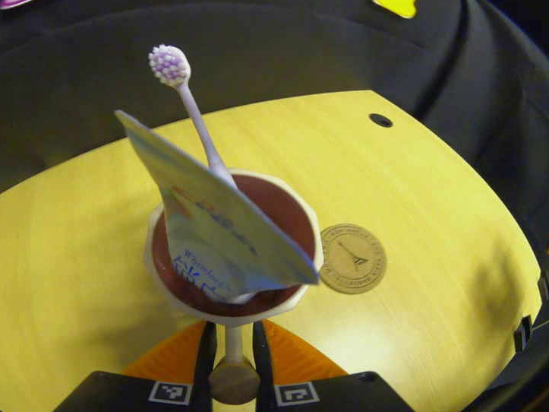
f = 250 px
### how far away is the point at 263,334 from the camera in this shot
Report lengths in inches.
4.6 in.

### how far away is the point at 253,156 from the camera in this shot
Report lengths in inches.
13.6 in.

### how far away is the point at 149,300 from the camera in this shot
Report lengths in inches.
8.1 in.

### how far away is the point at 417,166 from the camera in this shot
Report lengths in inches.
15.1 in.

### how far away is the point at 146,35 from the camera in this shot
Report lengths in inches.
8.0 in.

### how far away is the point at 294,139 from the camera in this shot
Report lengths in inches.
15.0 in.

